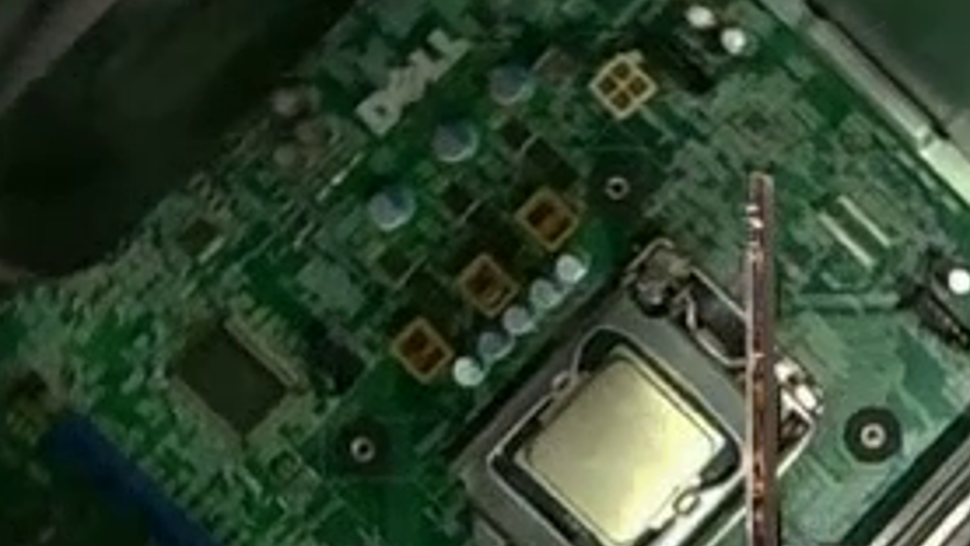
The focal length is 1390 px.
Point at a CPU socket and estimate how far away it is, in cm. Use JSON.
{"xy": [607, 463], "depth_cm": 28.3}
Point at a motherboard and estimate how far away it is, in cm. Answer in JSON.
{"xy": [250, 505], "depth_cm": 28.4}
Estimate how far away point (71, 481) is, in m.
0.262
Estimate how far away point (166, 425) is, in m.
0.284
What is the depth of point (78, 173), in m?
0.204
